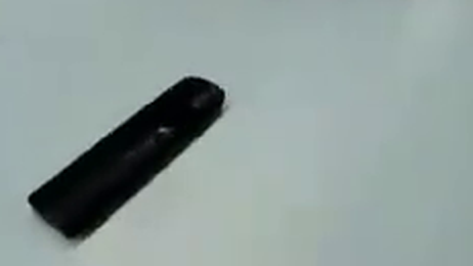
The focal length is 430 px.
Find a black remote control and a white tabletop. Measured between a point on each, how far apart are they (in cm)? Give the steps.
Black remote control: pixel (127, 156), depth ≈ 25.8 cm
White tabletop: pixel (418, 195), depth ≈ 24.5 cm
Gap across the image ≈ 18.8 cm
Depth gap = 25.8 − 24.5 = 1.3 cm
Total distance = √(gap across the image² + depth gap²) = √(18.8² + 1.3²) = 18.8 cm
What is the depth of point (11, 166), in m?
0.27
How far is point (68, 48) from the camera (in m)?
0.38
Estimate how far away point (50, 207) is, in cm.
22.9
